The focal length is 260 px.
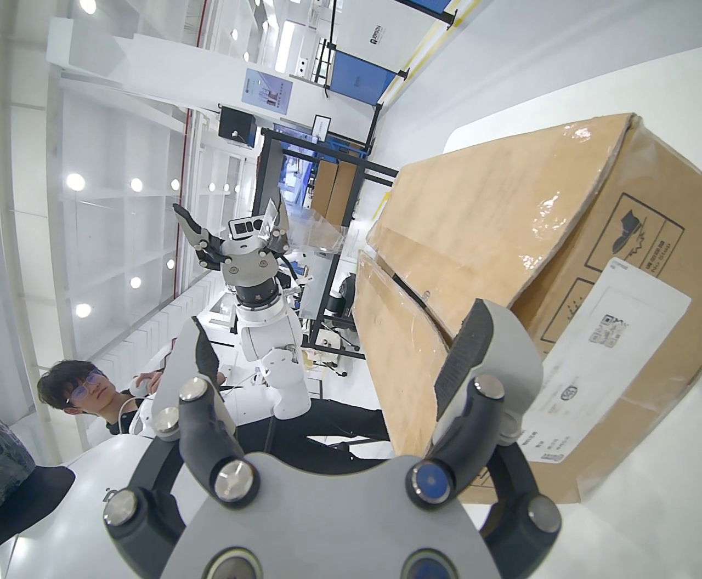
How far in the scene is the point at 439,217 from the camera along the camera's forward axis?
220 millimetres

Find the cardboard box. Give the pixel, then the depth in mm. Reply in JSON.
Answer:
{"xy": [482, 219], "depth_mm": 165}

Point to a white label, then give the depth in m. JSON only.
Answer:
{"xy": [614, 340], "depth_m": 0.136}

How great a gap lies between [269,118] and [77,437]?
490.8cm

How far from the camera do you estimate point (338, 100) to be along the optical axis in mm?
4075

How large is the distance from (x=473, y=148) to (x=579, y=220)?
0.12 metres

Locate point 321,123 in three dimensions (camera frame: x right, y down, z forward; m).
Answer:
(-0.362, -2.582, 3.927)

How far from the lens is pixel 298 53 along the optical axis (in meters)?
4.38

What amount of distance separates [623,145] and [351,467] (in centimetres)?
109.5

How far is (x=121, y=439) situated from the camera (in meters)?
0.46

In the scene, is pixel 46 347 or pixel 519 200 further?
pixel 46 347

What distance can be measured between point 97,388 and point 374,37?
13.826 ft

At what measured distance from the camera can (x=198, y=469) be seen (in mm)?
63

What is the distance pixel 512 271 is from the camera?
0.433 feet

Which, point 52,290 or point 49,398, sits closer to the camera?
point 49,398

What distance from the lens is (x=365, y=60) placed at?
11.151ft

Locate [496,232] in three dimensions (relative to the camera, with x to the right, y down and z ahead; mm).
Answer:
(88, -35, 151)

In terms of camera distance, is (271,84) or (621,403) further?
(271,84)

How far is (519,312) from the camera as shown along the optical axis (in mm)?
135
